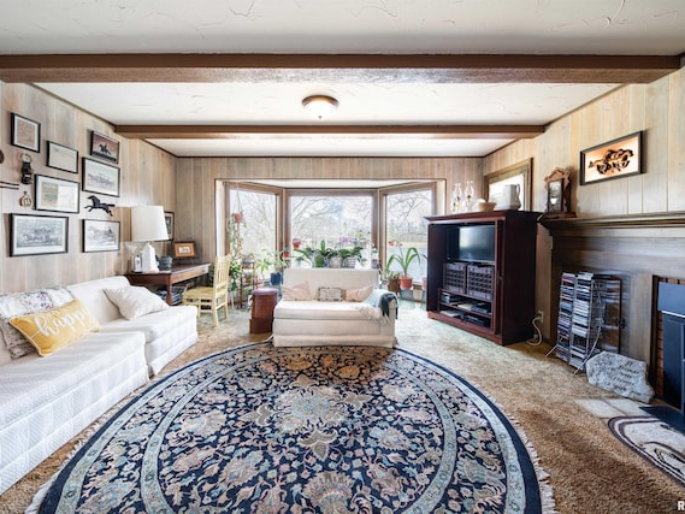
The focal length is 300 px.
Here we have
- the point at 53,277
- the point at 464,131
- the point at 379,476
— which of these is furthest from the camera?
the point at 464,131

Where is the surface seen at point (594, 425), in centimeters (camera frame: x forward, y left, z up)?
(201, -162, -109)

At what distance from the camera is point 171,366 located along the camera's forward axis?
8.97 feet

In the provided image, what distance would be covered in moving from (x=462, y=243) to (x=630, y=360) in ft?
6.80

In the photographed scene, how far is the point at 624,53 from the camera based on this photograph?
2.22m

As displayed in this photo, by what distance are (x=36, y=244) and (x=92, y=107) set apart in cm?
149

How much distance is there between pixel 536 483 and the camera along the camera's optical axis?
1521mm

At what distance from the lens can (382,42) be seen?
204 centimetres

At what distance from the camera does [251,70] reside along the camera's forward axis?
214cm

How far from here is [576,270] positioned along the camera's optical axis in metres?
3.19

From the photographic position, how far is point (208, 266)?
458 cm

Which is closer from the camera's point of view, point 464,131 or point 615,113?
point 615,113

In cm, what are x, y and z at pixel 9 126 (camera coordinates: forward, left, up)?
(227, 264, 103)

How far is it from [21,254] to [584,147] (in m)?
5.18

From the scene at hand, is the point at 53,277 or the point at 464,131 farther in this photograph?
the point at 464,131

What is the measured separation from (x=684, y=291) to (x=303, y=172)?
4266mm

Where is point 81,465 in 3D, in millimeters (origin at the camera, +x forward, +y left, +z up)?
(1534, 1386, -1102)

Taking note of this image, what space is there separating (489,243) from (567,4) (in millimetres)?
2431

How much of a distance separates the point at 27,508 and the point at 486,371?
10.1 feet

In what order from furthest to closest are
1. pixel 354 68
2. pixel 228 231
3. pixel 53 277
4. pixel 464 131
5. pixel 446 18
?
pixel 228 231
pixel 464 131
pixel 53 277
pixel 354 68
pixel 446 18

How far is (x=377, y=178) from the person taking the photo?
15.8 feet

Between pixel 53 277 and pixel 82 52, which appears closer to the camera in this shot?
pixel 82 52

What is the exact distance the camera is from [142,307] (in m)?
2.93
